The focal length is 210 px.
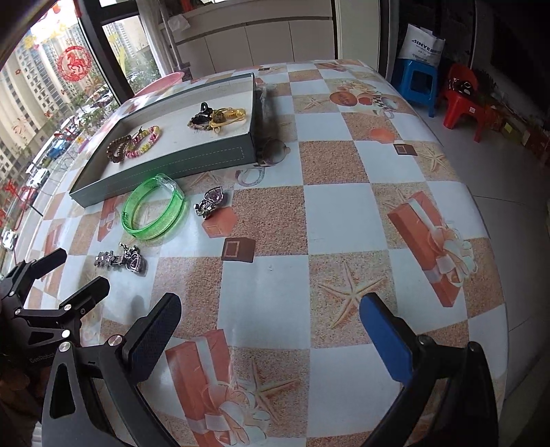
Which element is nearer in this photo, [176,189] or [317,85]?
[176,189]

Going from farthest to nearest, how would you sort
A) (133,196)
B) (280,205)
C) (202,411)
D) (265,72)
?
(265,72) → (133,196) → (280,205) → (202,411)

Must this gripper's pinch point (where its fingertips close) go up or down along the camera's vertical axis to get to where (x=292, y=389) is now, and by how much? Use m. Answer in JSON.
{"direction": "down", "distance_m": 0.061}

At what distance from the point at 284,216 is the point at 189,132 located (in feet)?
0.648

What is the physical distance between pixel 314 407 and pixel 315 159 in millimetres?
209

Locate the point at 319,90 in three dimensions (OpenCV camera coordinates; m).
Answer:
(0.081, -0.234, 0.277)

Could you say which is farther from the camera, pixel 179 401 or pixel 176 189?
pixel 176 189

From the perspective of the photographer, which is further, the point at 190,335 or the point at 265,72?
the point at 265,72

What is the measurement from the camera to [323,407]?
97 millimetres

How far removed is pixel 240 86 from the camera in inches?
11.70

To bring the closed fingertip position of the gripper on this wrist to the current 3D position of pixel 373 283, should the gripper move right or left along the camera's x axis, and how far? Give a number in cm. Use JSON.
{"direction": "right", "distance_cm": 7.1}

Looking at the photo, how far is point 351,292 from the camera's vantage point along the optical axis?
0.434 feet

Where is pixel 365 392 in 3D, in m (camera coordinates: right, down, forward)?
(0.061, 0.100, 0.096)

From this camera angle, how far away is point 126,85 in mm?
824

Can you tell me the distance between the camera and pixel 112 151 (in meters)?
0.265

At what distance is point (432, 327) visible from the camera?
4.14 inches

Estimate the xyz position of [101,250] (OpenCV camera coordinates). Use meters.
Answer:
(-0.193, 0.018, 0.186)

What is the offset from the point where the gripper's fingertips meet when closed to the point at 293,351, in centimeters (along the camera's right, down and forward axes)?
(1.4, 3.8, -1.0)

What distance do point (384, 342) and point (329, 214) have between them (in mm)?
110

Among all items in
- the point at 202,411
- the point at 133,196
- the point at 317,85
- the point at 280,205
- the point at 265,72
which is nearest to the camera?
the point at 202,411

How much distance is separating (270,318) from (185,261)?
3.29 inches

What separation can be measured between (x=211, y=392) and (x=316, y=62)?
1.952 ft

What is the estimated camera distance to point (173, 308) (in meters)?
0.099

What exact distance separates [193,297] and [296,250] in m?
0.086

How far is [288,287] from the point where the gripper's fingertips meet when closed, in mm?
17

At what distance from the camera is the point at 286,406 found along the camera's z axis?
10.1 centimetres

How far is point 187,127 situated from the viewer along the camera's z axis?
0.266 meters
